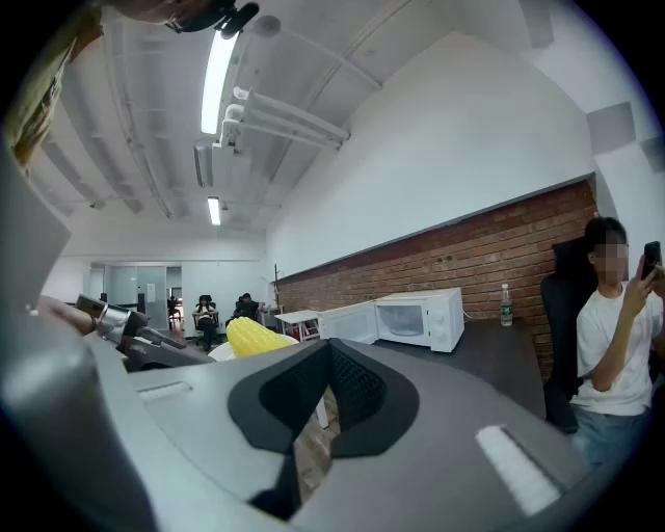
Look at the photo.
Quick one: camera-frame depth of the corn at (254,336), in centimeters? About 17.6 cm from the camera.
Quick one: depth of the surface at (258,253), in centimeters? About 434.3 cm from the camera.
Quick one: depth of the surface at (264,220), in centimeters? About 406.5 cm from the camera.
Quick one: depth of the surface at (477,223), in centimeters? About 79.0 cm from the camera.
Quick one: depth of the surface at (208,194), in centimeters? About 251.3 cm from the camera.
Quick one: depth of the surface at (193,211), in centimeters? About 303.2 cm from the camera.
